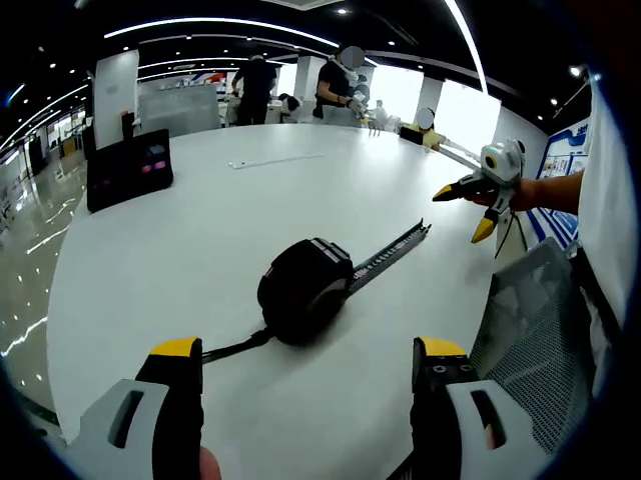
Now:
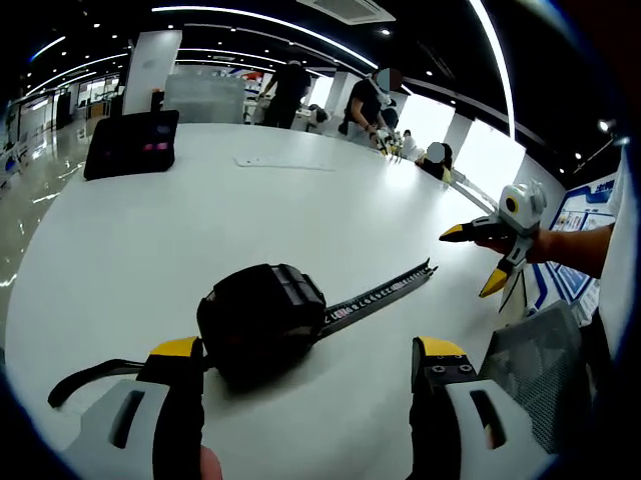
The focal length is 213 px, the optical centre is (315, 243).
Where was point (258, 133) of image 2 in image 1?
[243, 134]
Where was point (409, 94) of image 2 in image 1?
[375, 66]
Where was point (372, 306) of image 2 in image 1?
[383, 264]
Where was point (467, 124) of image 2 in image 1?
[438, 86]
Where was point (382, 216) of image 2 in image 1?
[374, 189]
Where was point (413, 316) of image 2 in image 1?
[418, 268]
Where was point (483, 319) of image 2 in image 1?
[480, 264]
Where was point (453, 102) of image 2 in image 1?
[420, 67]
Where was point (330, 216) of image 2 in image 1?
[329, 198]
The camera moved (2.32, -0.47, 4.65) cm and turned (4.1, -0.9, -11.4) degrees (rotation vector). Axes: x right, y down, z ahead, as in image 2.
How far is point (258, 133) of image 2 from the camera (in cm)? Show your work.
Match in image 1: (243, 134)
Lens distortion: too large to triangulate
Estimated depth ≈ 83.9 cm
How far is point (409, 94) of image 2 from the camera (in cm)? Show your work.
Match in image 1: (375, 66)
Lens distortion: too large to triangulate
Estimated depth ≈ 445.4 cm
